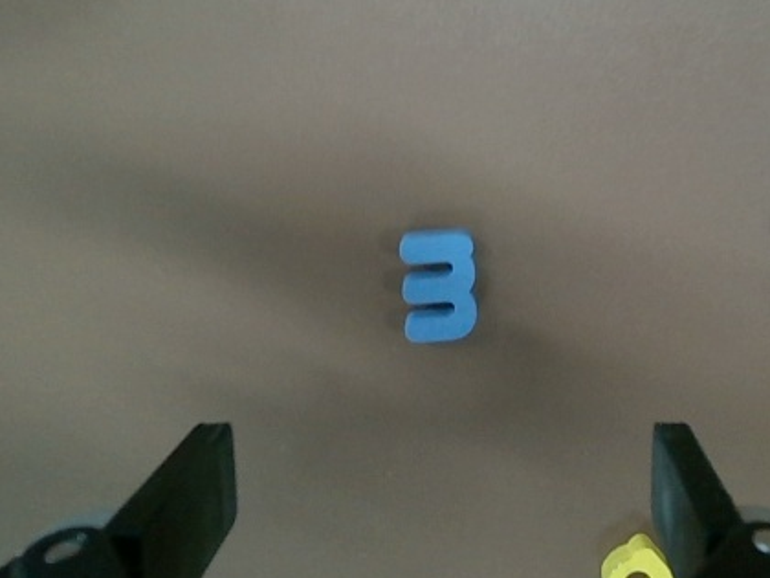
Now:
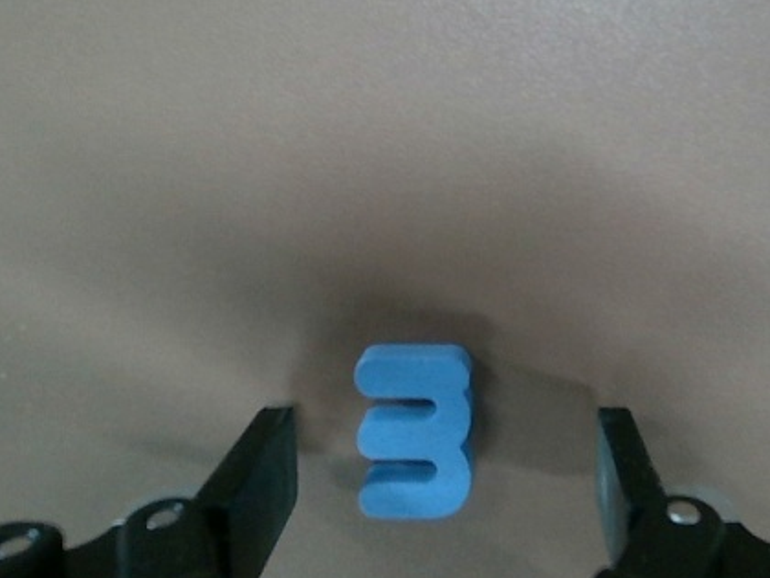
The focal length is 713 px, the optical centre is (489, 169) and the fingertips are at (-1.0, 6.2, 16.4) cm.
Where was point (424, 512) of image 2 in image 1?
[448, 335]
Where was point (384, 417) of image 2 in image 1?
[418, 277]
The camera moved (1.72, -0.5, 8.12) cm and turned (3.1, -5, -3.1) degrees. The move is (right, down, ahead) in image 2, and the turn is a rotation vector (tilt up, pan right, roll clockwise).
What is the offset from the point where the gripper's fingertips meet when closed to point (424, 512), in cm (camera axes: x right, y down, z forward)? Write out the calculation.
In image 1: (448, 335)
Lens distortion: small
Without the rotation = (448, 335) rotated by (-3.1, 5, 3.1) degrees = (500, 375)
Shift in y = 375 - 512 = -137 px
Pixels from centre = 375 - 169 = 206 px
Depth = (focal length · move down - pixels from centre · move ahead) / shift = (713 · (-0.5) - 206 · 8.12) / (-137) = (-356.5 - 1672.72) / (-137) = -2029.22 / (-137) = 14.8 cm
Right of the camera = (x - centre x) · depth / focal length = (424 - 489) · 14.8 / 713 = -1.3 cm
Down from the camera = (y - centre y) · depth / focal length = (512 - 169) · 14.8 / 713 = 7.1 cm
Offset = (right, down, depth) - fingertips = (-1.3, 7.1, 14.8) - (-1.0, 6.2, 16.4) = (-0.3, 0.9, -1.6) cm
Would the fingertips close on that exact spot? yes
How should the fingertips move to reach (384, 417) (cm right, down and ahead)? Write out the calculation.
In image 1: (418, 277)
Lens distortion: small
Without the rotation = (418, 277) rotated by (-3.1, 5, 3.1) degrees = (473, 314)
Shift in y = 314 - 417 = -103 px
Pixels from centre = 314 - 169 = 145 px
Depth = (focal length · move down - pixels from centre · move ahead) / shift = (713 · (-0.5) - 145 · 8.12) / (-103) = (-356.5 - 1177.4) / (-103) = -1533.9 / (-103) = 14.9 cm
Right of the camera = (x - centre x) · depth / focal length = (384 - 489) · 14.9 / 713 = -2.2 cm
Down from the camera = (y - centre y) · depth / focal length = (417 - 169) · 14.9 / 713 = 5.2 cm
Offset = (right, down, depth) - fingertips = (-2.2, 5.2, 14.9) - (-1.0, 6.2, 16.4) = (-1.2, -1.0, -1.5) cm
Would the fingertips close on that exact spot? maybe
